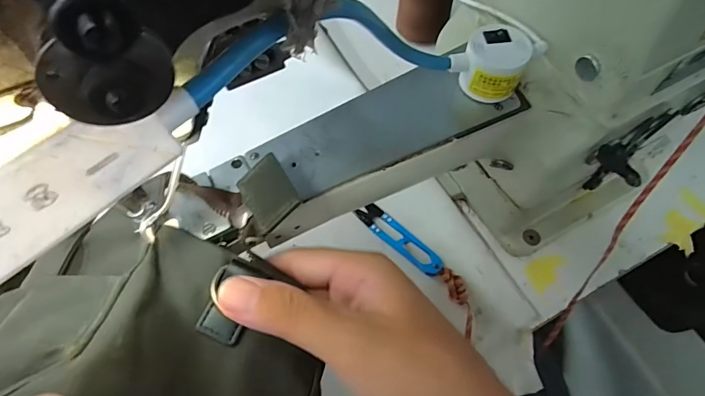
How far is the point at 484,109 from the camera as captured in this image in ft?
0.86

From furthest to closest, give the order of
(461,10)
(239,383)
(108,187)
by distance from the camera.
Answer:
(461,10)
(239,383)
(108,187)

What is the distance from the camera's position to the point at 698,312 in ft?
1.41

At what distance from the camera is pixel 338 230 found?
0.37 m

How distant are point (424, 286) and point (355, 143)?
150 mm

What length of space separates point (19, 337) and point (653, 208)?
0.46 m

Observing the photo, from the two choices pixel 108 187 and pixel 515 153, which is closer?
pixel 108 187

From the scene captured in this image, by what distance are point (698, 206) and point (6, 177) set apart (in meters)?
0.49

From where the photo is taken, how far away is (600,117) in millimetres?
254

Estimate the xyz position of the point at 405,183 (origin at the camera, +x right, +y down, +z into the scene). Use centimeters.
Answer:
(3.4, -1.0, 27.3)

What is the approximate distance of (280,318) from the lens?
18.3 cm

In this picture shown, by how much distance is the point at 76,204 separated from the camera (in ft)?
0.37

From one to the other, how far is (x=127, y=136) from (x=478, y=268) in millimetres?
295

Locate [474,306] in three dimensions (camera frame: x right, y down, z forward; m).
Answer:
(0.098, 0.088, 0.341)

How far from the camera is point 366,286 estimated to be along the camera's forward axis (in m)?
0.21

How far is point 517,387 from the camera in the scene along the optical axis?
1.131 ft

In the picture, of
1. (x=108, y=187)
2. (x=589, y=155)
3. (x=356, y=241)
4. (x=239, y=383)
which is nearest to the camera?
(x=108, y=187)

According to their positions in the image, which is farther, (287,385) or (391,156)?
(391,156)

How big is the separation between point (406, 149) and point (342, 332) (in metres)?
0.12

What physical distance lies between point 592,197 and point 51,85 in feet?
1.35

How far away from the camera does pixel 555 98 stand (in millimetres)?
271

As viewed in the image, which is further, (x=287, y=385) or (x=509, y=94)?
(x=509, y=94)

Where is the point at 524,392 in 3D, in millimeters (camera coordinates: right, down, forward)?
(140, 159, 345)
